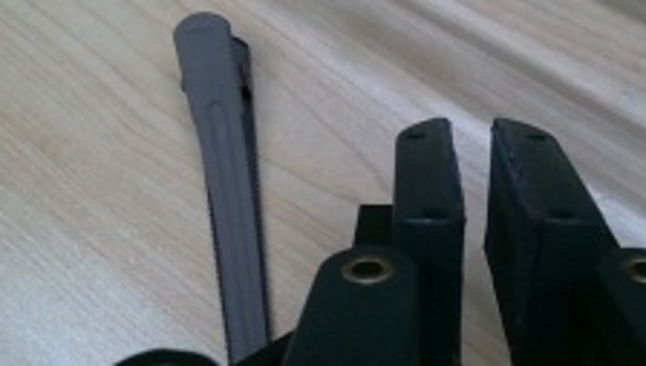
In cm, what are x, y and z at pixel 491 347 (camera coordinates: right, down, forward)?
(3.2, 3.1, 11.6)

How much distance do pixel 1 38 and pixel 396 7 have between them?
0.310 ft

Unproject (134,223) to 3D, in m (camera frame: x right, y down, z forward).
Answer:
(-0.038, 0.008, 0.138)

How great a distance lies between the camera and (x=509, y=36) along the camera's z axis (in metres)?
0.136

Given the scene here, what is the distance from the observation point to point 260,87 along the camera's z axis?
0.143 m

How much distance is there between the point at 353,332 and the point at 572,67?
0.095 metres

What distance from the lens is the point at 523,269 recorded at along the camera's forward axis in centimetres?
7.7

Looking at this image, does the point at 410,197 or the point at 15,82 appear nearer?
the point at 410,197

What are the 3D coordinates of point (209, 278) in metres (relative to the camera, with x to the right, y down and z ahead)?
(-0.022, 0.019, 0.130)

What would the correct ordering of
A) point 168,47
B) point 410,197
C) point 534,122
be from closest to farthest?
point 410,197
point 534,122
point 168,47

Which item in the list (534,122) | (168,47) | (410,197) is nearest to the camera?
(410,197)

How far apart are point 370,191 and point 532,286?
0.059 m

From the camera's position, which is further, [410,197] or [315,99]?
[315,99]

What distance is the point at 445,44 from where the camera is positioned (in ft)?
0.454

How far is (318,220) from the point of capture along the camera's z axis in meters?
0.130

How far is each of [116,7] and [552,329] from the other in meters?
0.128

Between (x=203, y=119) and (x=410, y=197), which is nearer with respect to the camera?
(x=410, y=197)

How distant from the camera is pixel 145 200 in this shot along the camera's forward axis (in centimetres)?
13.9

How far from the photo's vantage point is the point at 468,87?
0.439ft

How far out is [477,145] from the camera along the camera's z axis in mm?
129

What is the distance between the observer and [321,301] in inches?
2.63

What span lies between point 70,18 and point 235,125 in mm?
57
